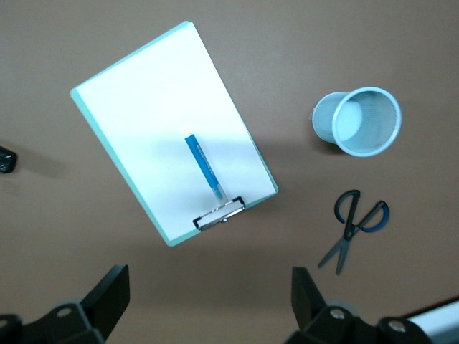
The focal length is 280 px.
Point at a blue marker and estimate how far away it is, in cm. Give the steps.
Position in the image: (198, 154)
Edge pixels: (189, 136), (224, 203)
Span in the image = √((224 - 189)² + (203 - 136)²) = 76 px
True span ≈ 12.9 cm
Distance from the camera = focal length × true span / span in the image = 280 × 12.9 / 76 = 47.5 cm
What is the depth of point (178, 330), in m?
0.54
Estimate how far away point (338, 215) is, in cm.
48.5
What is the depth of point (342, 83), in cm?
43.8
